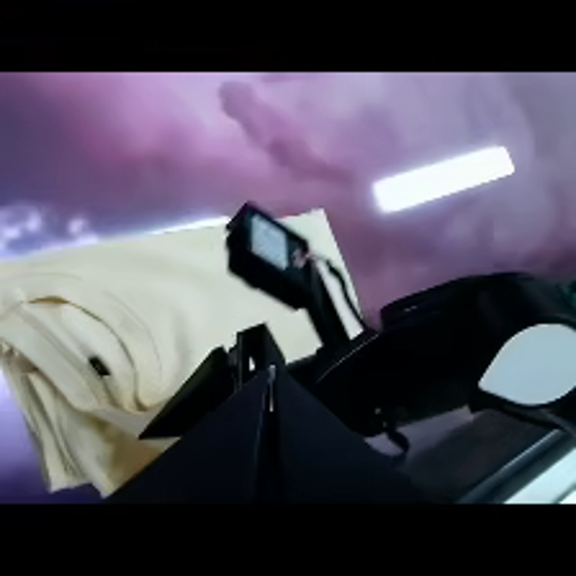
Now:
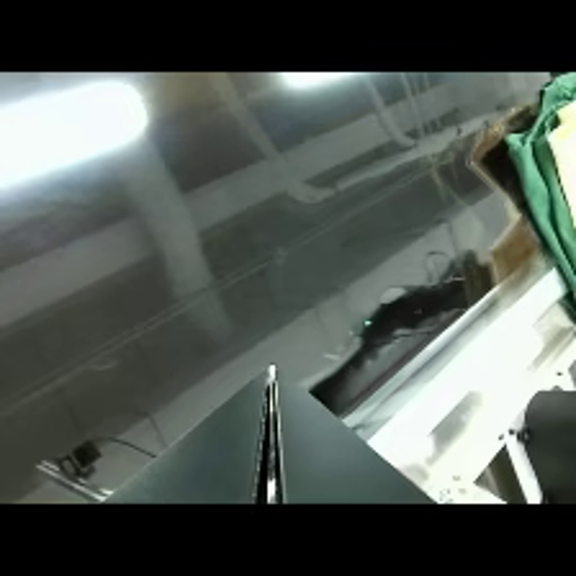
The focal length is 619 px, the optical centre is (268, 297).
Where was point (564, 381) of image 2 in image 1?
out of view
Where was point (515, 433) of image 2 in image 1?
out of view
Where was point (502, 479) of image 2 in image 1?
out of view
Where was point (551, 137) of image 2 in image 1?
out of view
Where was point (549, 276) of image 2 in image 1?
out of view
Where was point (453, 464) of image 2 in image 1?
out of view
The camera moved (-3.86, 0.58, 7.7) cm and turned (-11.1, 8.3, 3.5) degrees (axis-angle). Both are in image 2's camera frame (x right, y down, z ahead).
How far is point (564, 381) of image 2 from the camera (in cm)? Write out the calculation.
In image 1: out of view, so can't triangulate
Depth by eye ≈ 78.6 cm
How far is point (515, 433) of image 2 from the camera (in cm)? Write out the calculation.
In image 1: out of view, so can't triangulate
Depth by eye ≈ 71.2 cm
